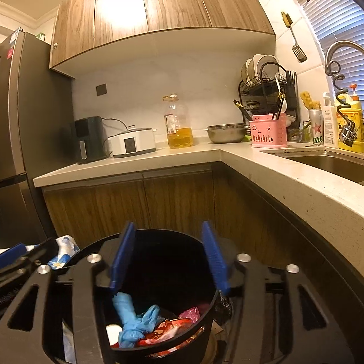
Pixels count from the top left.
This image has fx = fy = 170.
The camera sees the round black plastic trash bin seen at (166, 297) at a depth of 32.3 centimetres.
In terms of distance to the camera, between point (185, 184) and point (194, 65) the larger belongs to point (194, 65).
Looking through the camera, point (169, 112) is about 99.2 centimetres away.
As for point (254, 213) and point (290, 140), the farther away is point (290, 140).
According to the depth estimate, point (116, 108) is 115.7 centimetres from the camera.
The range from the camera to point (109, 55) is 88.0 centimetres.
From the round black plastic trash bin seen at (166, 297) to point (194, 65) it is 137.5 centimetres.
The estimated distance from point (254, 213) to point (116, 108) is 118.4 centimetres.
